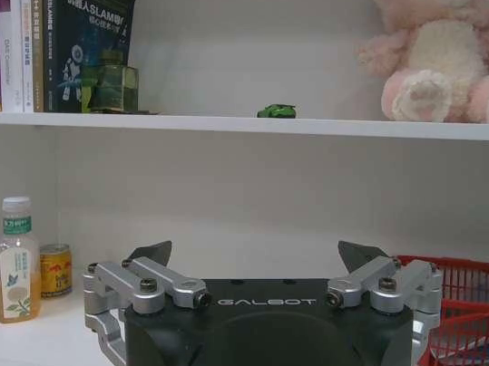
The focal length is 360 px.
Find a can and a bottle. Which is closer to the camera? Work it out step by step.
Can: at (55, 255), depth: about 66.0 cm
Bottle: at (19, 260), depth: about 57.4 cm
Comparison: 57.4 < 66.0
Closer: bottle
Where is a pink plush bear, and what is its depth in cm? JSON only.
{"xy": [442, 6], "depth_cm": 49.2}
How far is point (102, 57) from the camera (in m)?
0.618
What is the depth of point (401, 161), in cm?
63.8
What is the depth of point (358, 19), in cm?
63.0
